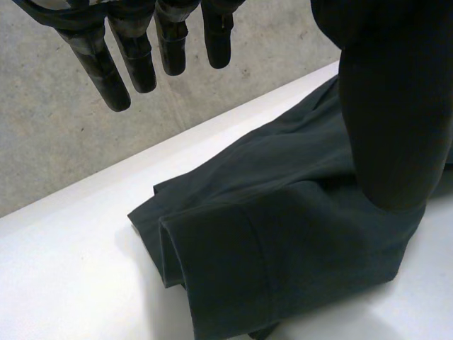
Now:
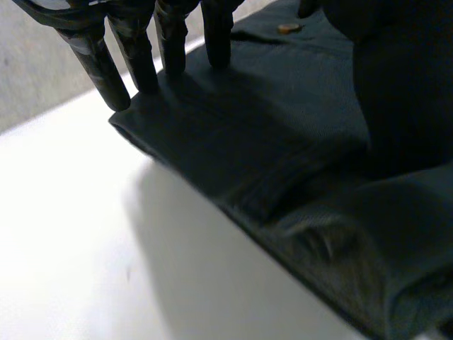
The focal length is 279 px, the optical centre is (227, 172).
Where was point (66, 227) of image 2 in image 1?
[128, 262]
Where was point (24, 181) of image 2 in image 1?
[92, 224]
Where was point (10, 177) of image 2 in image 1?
[80, 220]
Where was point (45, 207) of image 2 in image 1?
[111, 245]
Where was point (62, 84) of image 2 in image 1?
[121, 145]
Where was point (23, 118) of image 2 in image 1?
[87, 173]
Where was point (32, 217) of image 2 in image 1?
[100, 252]
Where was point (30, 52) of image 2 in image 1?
[101, 121]
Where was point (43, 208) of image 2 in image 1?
[109, 246]
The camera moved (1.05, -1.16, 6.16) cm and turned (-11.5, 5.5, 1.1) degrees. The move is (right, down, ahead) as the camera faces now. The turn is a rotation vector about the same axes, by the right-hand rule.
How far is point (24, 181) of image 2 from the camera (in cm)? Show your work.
In image 1: (92, 224)
Lens distortion: small
Corrected for the turn = (92, 224) rotated by (11.5, -5.5, -1.1) degrees = (61, 172)
Shift in x = 61 − 24 = 37 px
Pixels from centre = 61 − 227 = -166 px
Depth = (focal length × move right − pixels from centre × move ahead) ÷ shift = (279 × 1.05 − (-166) × 6.16) ÷ 37 = (292.95 − (-1022.56)) ÷ 37 = 1315.51 ÷ 37 = 35.6 cm
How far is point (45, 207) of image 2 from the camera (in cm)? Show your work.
In image 1: (111, 245)
Lens distortion: small
Corrected for the turn = (111, 245) rotated by (11.5, -5.5, -1.1) degrees = (84, 192)
Shift in x = 84 − 45 = 39 px
Pixels from centre = 84 − 227 = -143 px
Depth = (focal length × move right − pixels from centre × move ahead) ÷ shift = (279 × 1.05 − (-143) × 6.16) ÷ 39 = (292.95 − (-880.88)) ÷ 39 = 1173.83 ÷ 39 = 30.1 cm
